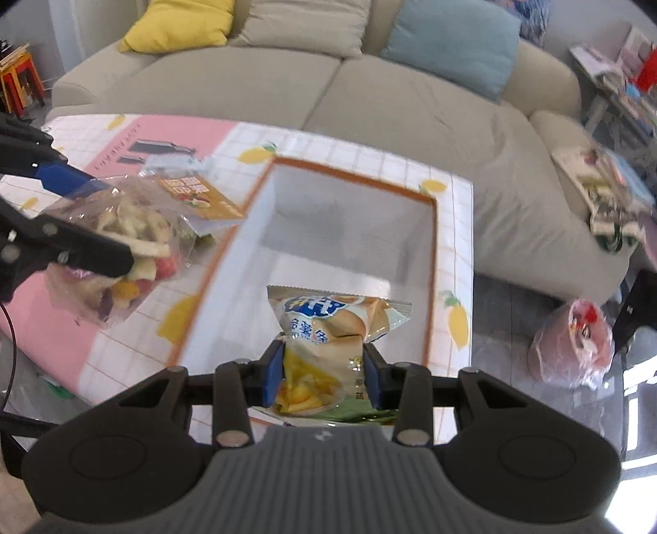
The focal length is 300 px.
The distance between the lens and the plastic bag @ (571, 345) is 59.2 cm.
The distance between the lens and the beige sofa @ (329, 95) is 69.9 cm.
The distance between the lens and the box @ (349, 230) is 45.4 cm.
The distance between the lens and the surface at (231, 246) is 31.5 cm.
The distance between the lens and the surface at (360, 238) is 45.9 cm.
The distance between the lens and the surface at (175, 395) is 7.2 cm.
